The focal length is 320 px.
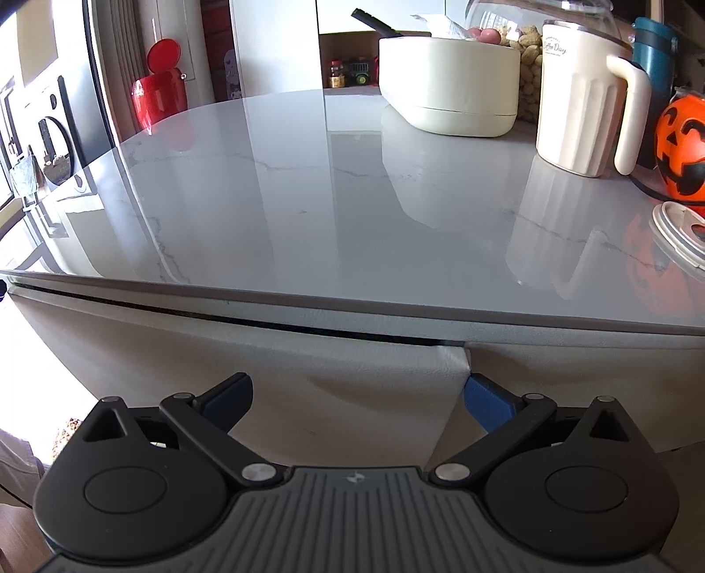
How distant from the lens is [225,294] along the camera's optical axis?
140 millimetres

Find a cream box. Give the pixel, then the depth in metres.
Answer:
(450,88), 0.240 metres

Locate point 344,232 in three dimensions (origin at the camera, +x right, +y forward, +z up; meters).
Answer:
(-0.005, 0.164, 0.033)

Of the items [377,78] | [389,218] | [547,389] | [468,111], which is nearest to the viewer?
[547,389]

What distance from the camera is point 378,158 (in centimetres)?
23.8

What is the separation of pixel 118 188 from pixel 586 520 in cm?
38.4

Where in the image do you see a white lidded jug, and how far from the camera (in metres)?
(582, 110), 0.181 metres

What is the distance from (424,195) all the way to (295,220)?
78 mm

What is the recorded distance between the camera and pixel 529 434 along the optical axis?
0.220 feet

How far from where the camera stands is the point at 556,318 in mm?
119

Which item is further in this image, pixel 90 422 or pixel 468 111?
pixel 468 111

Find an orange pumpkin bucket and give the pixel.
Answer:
(683, 146)

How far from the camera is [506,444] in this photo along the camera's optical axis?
63mm

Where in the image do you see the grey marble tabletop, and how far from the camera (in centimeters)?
(309, 199), 19.3 centimeters

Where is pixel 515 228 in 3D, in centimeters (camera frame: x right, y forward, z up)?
(8.8, 16.4, 3.8)

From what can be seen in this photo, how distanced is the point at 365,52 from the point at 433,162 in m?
1.451

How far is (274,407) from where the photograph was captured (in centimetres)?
14.6

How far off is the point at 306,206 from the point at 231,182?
0.266ft

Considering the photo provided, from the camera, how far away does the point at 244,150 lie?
0.279 m

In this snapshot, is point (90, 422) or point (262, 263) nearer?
point (90, 422)

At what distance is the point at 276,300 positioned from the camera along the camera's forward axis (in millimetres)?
137
